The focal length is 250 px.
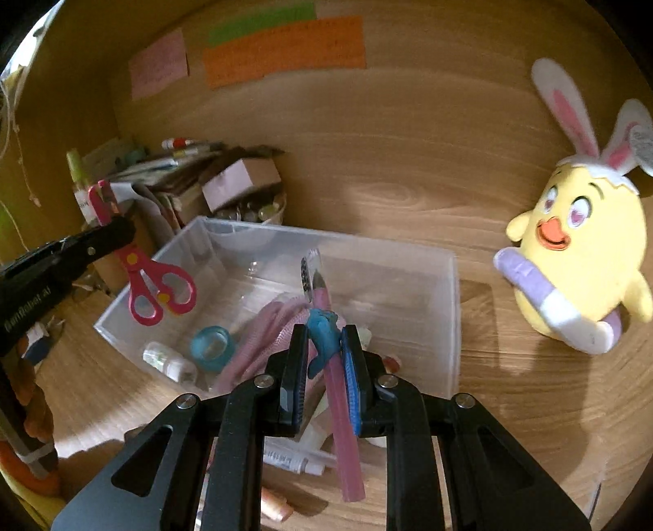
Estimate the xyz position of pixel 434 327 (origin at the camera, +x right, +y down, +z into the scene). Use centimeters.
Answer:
(8.9, 4.4, 18.2)

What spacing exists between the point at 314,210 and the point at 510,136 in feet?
0.874

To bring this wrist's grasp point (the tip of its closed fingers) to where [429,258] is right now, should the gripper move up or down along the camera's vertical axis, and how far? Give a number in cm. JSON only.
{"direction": "up", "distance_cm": 4.6}

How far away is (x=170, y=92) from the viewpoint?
256 millimetres

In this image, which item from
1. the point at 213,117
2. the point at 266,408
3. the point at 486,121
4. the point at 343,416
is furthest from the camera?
the point at 213,117

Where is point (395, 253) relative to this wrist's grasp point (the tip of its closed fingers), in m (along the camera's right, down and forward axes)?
(0.058, -0.051, 0.066)

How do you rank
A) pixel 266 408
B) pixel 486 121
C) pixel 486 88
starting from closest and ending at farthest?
pixel 266 408 < pixel 486 88 < pixel 486 121

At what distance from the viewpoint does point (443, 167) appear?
242mm

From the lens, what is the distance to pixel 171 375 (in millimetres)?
169

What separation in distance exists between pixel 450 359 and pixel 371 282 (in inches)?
4.63

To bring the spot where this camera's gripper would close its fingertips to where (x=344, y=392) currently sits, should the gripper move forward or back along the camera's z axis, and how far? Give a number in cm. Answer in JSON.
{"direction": "back", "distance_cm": 3.0}

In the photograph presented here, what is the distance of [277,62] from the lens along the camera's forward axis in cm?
21.0

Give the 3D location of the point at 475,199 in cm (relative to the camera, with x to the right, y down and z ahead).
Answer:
(18.3, -8.6, 25.1)

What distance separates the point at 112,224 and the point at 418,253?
221 mm

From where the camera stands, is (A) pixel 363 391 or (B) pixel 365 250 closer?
(A) pixel 363 391

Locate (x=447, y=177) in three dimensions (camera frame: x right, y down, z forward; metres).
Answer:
(0.145, -0.107, 0.249)

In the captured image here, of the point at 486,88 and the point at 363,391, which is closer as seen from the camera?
the point at 363,391

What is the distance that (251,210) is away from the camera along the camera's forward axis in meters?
0.278

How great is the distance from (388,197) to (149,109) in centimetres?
40.7

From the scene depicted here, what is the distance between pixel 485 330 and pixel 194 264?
0.309m

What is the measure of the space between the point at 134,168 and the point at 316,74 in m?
0.261

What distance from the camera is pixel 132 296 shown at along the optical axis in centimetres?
15.3

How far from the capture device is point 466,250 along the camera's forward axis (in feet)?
0.949

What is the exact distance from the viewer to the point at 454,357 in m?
0.118

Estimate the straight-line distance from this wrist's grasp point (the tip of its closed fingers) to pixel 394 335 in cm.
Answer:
10.8

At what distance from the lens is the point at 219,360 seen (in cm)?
18.8

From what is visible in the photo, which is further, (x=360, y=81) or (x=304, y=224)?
(x=304, y=224)
